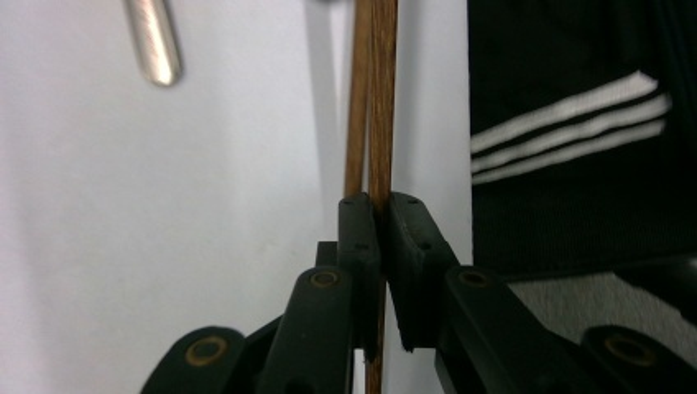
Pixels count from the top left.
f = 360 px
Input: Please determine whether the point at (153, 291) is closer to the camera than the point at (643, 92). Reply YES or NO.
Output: YES.
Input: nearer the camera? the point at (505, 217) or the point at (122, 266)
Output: The point at (122, 266).
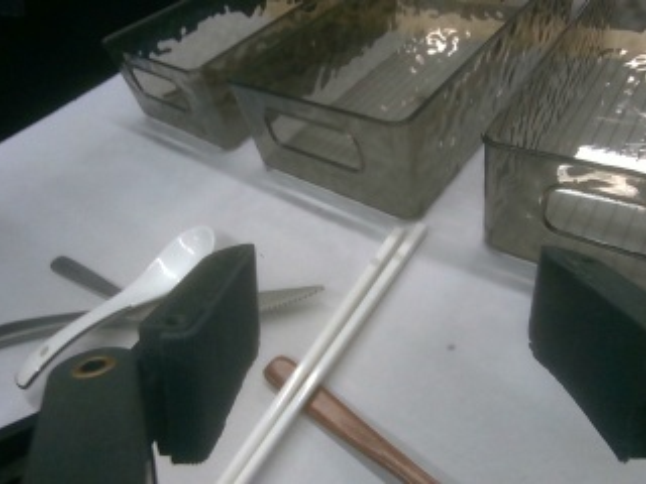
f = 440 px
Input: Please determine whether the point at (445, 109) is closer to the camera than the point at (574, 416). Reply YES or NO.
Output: NO.
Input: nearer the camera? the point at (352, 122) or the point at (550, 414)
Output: The point at (550, 414).
